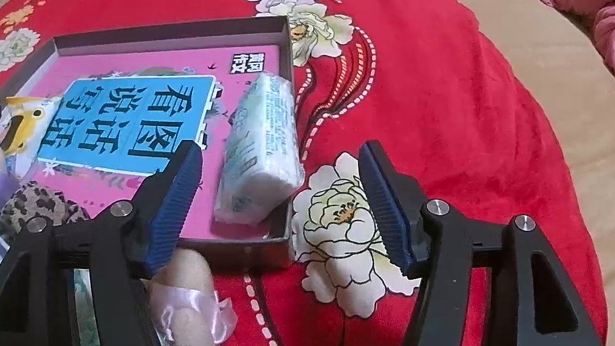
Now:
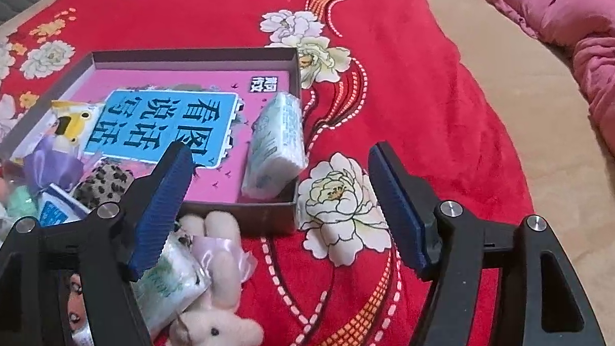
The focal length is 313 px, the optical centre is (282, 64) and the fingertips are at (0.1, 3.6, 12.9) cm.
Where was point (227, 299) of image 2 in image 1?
out of view
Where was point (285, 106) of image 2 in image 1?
[270, 94]
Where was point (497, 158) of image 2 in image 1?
[537, 146]
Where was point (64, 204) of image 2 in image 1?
out of view
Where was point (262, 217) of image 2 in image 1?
[245, 250]
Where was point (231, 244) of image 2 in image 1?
[199, 296]
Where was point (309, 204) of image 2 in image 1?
[308, 228]
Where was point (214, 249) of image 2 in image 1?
[176, 304]
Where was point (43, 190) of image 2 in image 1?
out of view
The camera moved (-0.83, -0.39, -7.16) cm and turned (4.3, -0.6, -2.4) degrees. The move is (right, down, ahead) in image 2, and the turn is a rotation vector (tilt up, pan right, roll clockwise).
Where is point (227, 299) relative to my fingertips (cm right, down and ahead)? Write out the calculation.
Same point in image 1: out of view, so can't triangulate
Depth ≈ 14.4 cm
Right of the camera ≈ -3.2 cm
Down from the camera ≈ 13.8 cm
Offset = (right, down, depth) − fingertips = (-3.2, 13.8, 14.4) − (0.1, 3.6, 12.9) = (-3.3, 10.2, 1.5) cm
Between the fingers? no
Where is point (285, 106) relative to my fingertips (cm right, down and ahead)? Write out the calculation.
Same point in image 1: (270, 94)
Lens distortion: small
Without the rotation = (270, 94) rotated by (-4.3, 0.6, 2.4) degrees = (271, 117)
Disparity in x = 271 − 285 = -14 px
Pixels from centre = 271 − 282 = -11 px
Depth = (focal length × move right − pixels from centre × move ahead) / disparity = (313 × (-0.83) − (-11) × (-7.16)) / (-14) = (-259.79 − 78.76) / (-14) = -338.55 / (-14) = 24.2 cm
Right of the camera = (x − centre x) × depth / focal length = (285 − 282) × 24.2 / 313 = 0.2 cm
Down from the camera = (y − centre y) × depth / focal length = (106 − 64) × 24.2 / 313 = 3.2 cm
Offset = (right, down, depth) − fingertips = (0.2, 3.2, 24.2) − (0.1, 3.6, 12.9) = (0.1, -0.4, 11.3) cm
Between the fingers? no
